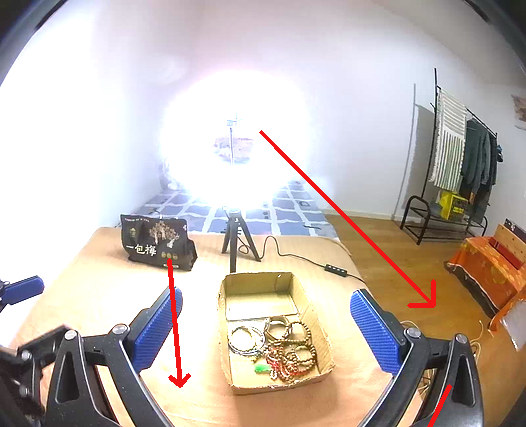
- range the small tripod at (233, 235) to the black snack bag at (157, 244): 0.224 m.
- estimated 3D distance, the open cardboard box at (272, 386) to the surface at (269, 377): 0.072 m.
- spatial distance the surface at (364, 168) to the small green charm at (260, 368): 1.900 m.
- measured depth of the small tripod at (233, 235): 0.519 m.
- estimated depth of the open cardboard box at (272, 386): 0.215 m.
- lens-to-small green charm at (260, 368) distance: 0.288 m.
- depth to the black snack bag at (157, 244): 0.510 m.
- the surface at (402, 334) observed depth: 0.064 m.
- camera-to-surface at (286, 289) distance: 0.477 m.
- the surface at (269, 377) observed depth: 0.277 m.
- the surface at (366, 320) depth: 0.087 m.
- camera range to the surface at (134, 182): 0.891 m.
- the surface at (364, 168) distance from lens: 1.708 m.
